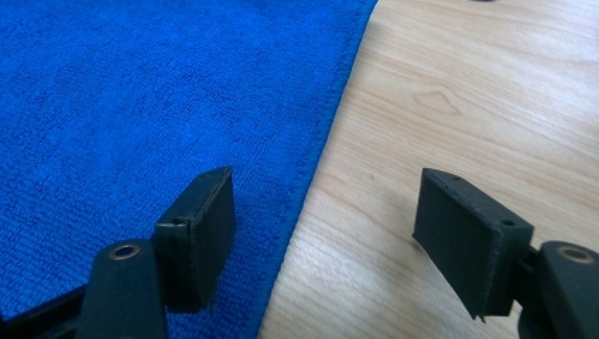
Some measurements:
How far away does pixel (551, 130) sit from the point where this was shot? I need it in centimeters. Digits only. 13.1
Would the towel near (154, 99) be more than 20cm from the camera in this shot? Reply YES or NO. NO.
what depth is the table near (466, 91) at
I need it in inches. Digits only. 5.4
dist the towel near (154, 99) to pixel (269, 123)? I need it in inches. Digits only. 2.2
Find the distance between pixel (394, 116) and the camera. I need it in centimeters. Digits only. 13.0
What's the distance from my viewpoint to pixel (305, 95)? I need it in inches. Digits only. 4.6
